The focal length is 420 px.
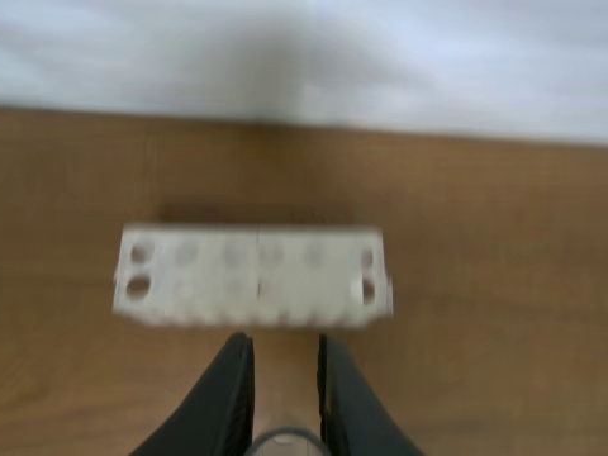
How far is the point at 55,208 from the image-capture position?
0.369 metres

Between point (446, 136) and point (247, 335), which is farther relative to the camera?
point (446, 136)

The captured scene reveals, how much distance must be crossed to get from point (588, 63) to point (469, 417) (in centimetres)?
29.5

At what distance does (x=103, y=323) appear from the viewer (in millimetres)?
339

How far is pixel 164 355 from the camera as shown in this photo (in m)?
0.334

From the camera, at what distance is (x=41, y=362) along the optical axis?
1.064 feet

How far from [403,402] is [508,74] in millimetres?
283

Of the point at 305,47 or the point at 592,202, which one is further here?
the point at 592,202

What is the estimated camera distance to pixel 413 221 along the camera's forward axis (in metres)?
0.389

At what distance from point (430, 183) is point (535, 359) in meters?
0.177

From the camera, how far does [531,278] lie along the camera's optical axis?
379 mm

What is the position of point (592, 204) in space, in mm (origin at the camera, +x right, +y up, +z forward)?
(276, 22, 409)

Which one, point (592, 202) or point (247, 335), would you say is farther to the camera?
point (592, 202)

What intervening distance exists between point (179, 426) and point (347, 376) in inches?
1.28

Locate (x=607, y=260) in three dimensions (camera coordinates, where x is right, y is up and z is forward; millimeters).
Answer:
(277, -30, 389)

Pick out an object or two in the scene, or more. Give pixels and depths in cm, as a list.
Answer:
- rack [255, 276]: 27.2 cm
- white wall [286, 51]: 33.6 cm

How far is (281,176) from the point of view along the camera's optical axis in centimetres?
39.5

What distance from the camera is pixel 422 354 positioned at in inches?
13.75
